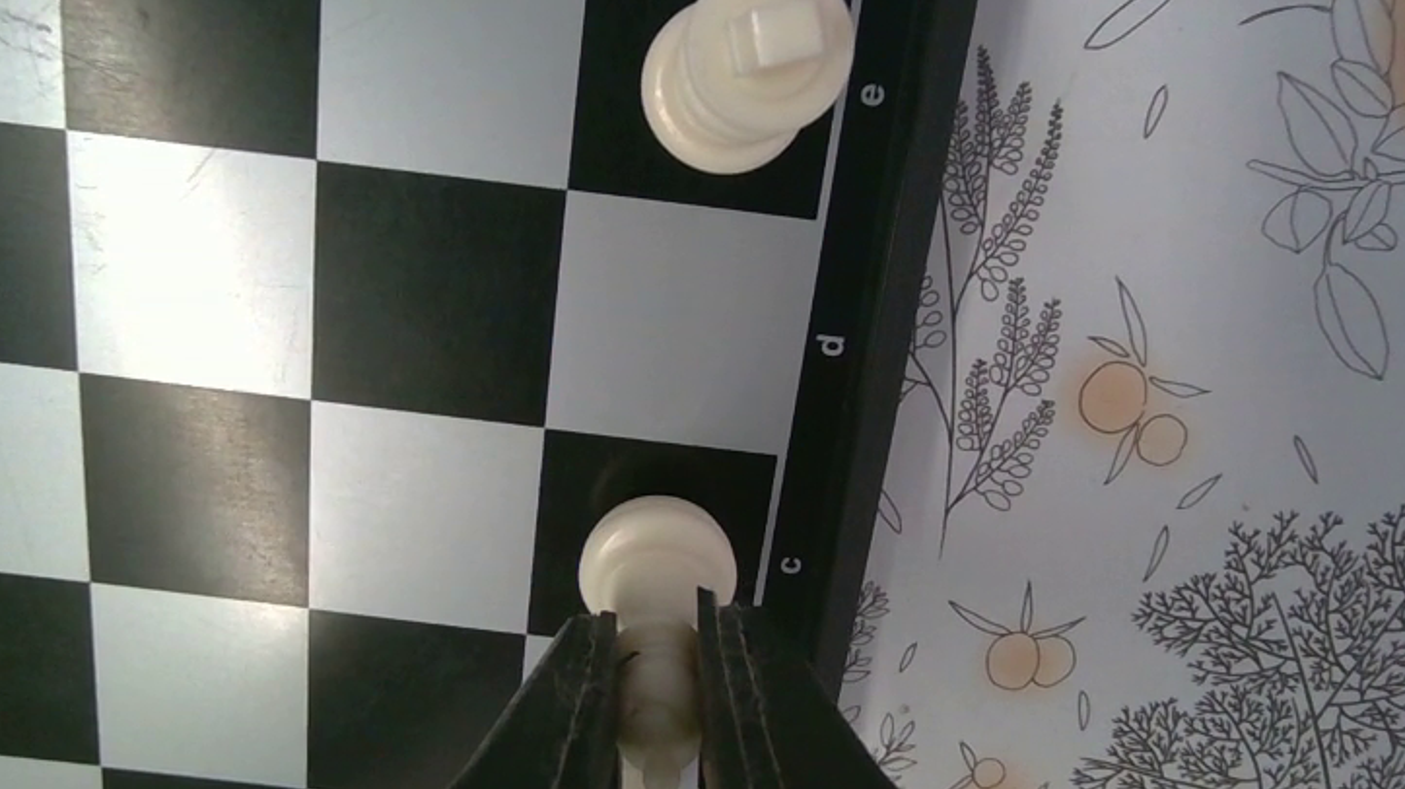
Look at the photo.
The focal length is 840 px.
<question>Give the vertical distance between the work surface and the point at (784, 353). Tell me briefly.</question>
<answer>Measured up from the work surface, the point at (784, 353) is at 1.7 cm.</answer>
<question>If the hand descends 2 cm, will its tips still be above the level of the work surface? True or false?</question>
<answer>true</answer>
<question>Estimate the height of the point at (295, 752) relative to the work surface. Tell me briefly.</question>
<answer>Relative to the work surface, the height of the point at (295, 752) is 1.7 cm.</answer>
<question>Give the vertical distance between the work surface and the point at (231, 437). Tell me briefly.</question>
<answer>Measured up from the work surface, the point at (231, 437) is at 1.7 cm.</answer>
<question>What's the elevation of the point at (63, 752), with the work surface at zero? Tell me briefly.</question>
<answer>The point at (63, 752) is 1.7 cm above the work surface.</answer>
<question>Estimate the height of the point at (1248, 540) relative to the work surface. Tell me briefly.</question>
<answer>The point at (1248, 540) is 0.0 cm above the work surface.</answer>
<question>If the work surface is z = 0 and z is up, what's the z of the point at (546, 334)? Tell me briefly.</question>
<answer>Measured up from the work surface, the point at (546, 334) is at 1.7 cm.</answer>
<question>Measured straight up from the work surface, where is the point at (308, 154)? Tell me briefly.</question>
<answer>Relative to the work surface, the height of the point at (308, 154) is 1.7 cm.</answer>
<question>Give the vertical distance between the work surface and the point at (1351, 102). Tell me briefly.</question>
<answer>Relative to the work surface, the height of the point at (1351, 102) is 0.0 cm.</answer>
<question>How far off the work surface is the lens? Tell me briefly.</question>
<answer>The camera is 12.4 cm above the work surface.</answer>
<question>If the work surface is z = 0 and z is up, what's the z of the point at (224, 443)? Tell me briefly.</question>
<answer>Relative to the work surface, the height of the point at (224, 443) is 1.7 cm.</answer>
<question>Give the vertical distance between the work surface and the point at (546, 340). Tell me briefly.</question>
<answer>Measured up from the work surface, the point at (546, 340) is at 1.7 cm.</answer>
